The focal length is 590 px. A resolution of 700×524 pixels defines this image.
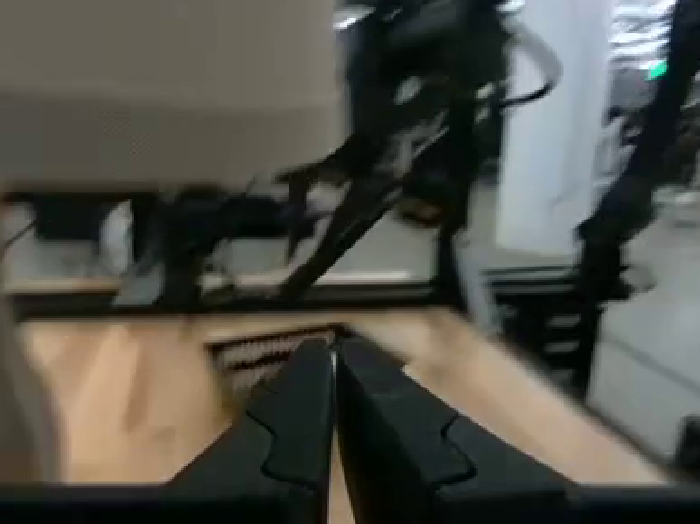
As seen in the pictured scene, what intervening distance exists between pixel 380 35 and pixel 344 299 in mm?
380

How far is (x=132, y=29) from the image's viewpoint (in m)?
0.098

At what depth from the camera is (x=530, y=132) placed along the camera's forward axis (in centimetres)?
332.8

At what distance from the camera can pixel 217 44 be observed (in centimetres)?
11.1

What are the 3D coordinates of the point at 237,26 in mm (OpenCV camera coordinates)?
(-22, -47, 114)

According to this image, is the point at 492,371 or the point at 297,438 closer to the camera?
the point at 297,438

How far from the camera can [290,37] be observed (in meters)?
0.126

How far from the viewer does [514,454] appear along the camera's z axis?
0.221ft

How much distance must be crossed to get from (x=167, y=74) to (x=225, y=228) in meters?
0.669

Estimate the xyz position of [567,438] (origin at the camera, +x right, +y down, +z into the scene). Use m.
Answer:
(0.167, 0.137, 0.477)

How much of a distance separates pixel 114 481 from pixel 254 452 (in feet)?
1.225

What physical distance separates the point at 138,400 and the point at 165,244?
10.48 inches

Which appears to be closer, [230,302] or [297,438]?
[297,438]

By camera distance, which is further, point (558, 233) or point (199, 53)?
point (558, 233)

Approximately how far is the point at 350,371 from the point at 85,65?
6.6 cm

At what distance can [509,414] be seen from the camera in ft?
1.677

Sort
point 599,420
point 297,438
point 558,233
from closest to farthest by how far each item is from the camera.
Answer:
point 297,438
point 599,420
point 558,233

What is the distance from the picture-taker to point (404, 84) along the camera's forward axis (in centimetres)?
43.7

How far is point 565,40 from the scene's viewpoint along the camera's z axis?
3193 mm

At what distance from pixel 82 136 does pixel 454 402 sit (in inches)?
18.74

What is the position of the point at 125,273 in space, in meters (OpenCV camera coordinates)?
(-0.304, 0.016, 0.764)

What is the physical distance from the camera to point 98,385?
1.671 feet

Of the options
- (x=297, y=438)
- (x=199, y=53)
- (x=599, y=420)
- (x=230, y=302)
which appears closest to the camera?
(x=297, y=438)
